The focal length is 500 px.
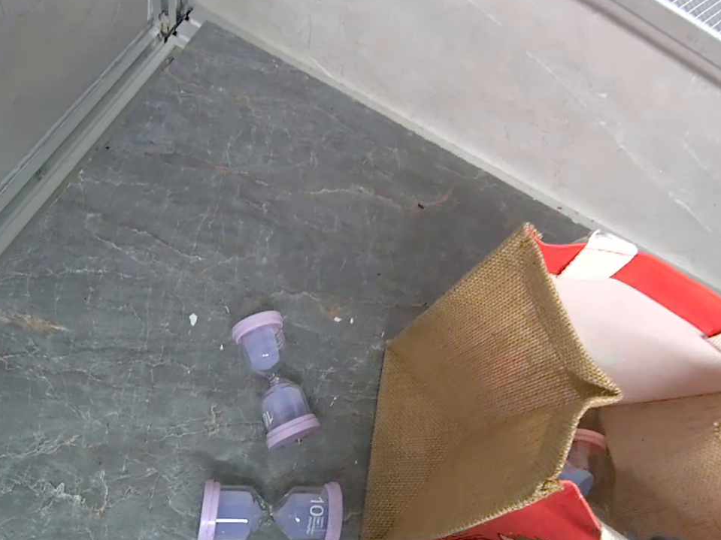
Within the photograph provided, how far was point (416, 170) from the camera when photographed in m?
0.607

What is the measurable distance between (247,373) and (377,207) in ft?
0.736

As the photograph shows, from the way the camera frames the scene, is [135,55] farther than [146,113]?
Yes

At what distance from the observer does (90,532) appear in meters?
0.365

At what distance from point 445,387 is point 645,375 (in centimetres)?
16.4

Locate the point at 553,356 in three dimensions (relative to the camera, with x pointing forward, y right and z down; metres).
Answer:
(0.284, 0.113, 0.047)

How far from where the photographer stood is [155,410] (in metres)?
0.412

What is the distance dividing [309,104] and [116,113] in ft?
0.660

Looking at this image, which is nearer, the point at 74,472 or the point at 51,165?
the point at 74,472

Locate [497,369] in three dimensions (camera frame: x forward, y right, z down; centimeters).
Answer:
(32.9, 9.3, 6.2)

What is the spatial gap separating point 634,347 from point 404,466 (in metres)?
0.200

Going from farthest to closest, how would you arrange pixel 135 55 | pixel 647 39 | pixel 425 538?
pixel 135 55
pixel 647 39
pixel 425 538

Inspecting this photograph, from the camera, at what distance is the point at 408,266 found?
21.24 inches

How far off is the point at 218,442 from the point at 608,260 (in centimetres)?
32.0

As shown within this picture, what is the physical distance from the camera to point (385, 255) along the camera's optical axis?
1.764ft

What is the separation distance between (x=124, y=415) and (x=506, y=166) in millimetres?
503

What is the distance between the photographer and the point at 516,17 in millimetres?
527

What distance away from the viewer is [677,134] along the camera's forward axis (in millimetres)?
552

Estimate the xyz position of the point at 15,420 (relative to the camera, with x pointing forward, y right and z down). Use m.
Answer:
(0.385, -0.249, 0.104)

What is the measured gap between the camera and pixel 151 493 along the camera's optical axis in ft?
1.264

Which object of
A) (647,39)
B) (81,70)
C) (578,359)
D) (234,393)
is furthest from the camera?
(81,70)

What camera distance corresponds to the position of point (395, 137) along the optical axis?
620 millimetres

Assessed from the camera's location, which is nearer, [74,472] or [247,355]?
[74,472]
